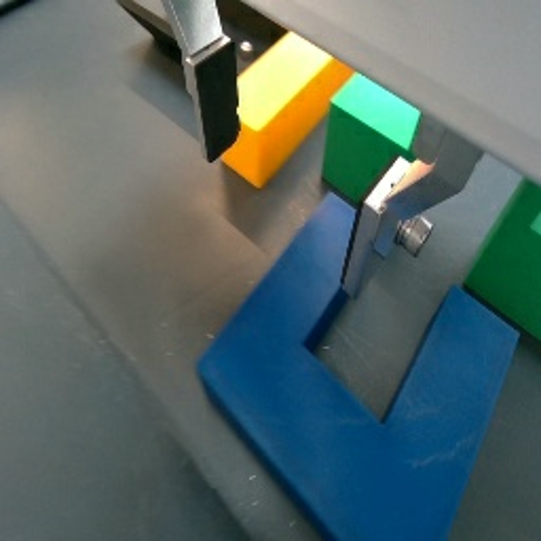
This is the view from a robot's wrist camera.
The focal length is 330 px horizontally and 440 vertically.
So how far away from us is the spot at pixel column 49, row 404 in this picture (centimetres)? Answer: 12.9
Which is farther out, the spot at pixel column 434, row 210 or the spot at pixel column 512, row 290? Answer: spot at pixel column 434, row 210
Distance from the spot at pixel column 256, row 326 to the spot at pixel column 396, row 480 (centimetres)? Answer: 6.9
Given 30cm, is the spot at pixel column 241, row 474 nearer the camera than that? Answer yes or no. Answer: yes
